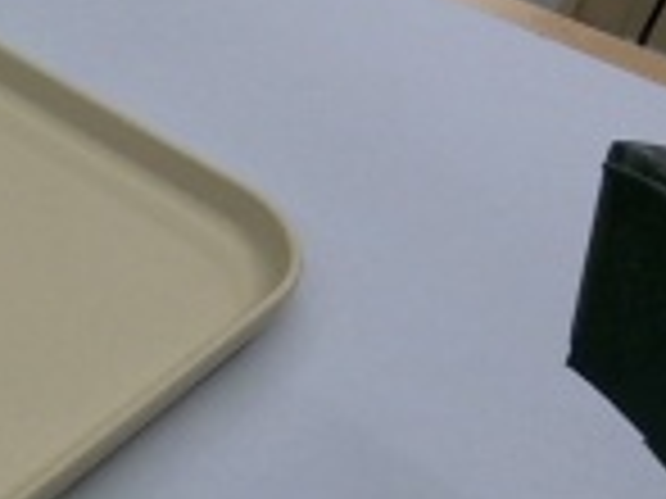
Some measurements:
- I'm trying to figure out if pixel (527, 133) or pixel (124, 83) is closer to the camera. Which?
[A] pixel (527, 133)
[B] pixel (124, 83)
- B
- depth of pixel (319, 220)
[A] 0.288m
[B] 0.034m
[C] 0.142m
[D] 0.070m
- A
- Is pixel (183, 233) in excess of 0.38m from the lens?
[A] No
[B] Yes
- A
